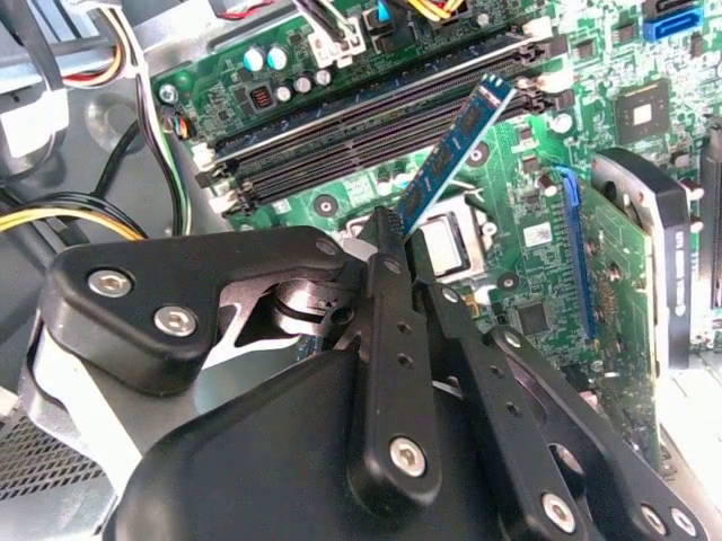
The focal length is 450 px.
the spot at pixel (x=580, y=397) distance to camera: 11 cm
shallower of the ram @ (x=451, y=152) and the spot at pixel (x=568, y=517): the spot at pixel (x=568, y=517)
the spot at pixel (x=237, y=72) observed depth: 19 cm
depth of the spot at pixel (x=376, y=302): 10 cm
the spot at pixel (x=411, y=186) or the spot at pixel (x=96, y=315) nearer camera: the spot at pixel (x=96, y=315)
